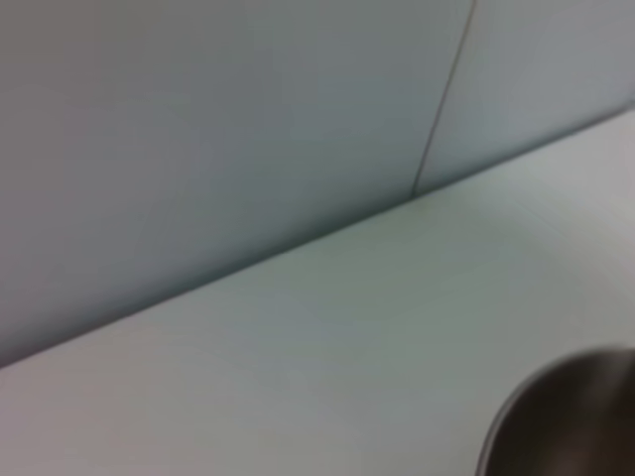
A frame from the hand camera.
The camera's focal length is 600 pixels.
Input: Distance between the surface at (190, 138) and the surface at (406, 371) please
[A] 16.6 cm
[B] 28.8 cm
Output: [A] 16.6 cm
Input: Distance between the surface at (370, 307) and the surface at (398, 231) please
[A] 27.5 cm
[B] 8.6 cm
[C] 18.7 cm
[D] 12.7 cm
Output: [B] 8.6 cm
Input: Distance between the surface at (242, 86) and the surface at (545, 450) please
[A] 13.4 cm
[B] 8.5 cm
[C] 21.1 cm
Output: [C] 21.1 cm
